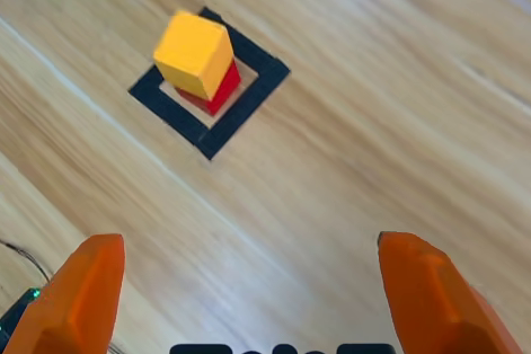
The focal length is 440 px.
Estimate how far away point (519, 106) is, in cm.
33.5
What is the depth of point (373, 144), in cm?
34.9
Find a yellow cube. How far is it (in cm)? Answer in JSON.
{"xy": [193, 53], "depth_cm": 30.2}
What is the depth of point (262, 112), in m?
0.369
